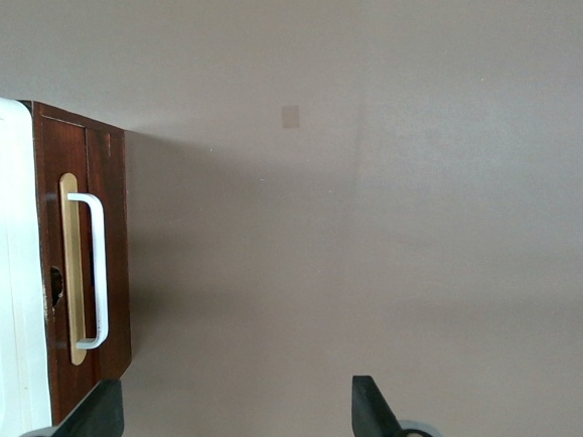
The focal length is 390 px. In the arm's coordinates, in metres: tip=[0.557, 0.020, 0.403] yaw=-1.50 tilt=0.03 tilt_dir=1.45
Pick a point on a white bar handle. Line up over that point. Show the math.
White bar handle: at (92, 199)
Going straight down, the gripper lands at: (263, 232)
Offset right in the image ≈ -0.179 m
Offset up in the image ≈ 0.056 m
Image right, in the arm's axes = (cos(yaw), sin(yaw)) = (cos(-1.50), sin(-1.50)) = (0.071, -0.997)
Image up, in the arm's axes = (-sin(yaw), cos(yaw)) = (0.997, 0.071)
Move = offset right × image right + offset up × image up = -0.179 × (0.071, -0.997) + 0.056 × (0.997, 0.071) = (0.043, 0.182) m
Target = tip + move = (0.557, 0.020) + (0.043, 0.182) = (0.600, 0.202) m
Distance to move = √(0.043² + 0.182²) = 0.187 m
Lined up before the move (within 0.02 m)? 0.187 ≥ 0.02, so no
